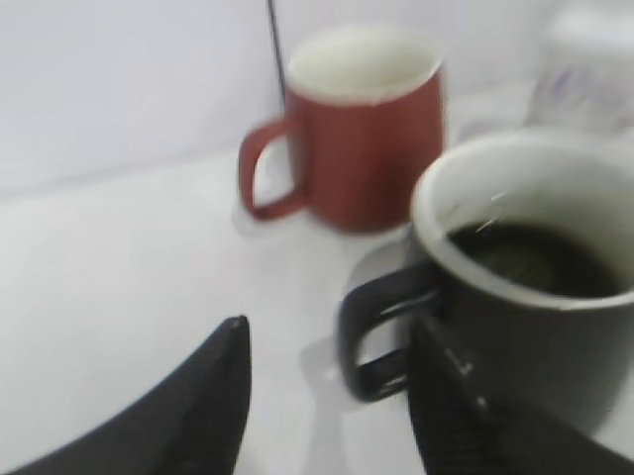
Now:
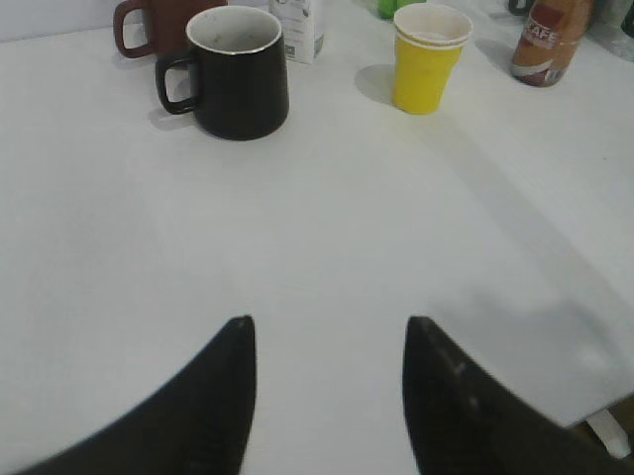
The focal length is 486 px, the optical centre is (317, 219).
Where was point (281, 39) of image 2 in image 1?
out of view
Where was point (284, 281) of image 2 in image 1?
out of view
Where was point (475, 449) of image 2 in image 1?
on the gripper
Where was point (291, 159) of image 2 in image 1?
out of view
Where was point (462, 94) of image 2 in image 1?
out of view
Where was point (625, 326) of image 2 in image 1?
out of view
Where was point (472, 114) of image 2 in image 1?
out of view
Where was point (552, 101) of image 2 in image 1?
out of view
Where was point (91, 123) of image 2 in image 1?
hidden
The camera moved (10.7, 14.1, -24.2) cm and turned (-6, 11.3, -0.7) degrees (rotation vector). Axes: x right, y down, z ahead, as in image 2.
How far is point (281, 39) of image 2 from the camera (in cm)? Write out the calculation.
Same point in image 1: out of view, so can't triangulate
Depth ≈ 41.2 cm
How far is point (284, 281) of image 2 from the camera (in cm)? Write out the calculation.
Same point in image 1: out of view, so can't triangulate
Depth ≈ 34.1 cm
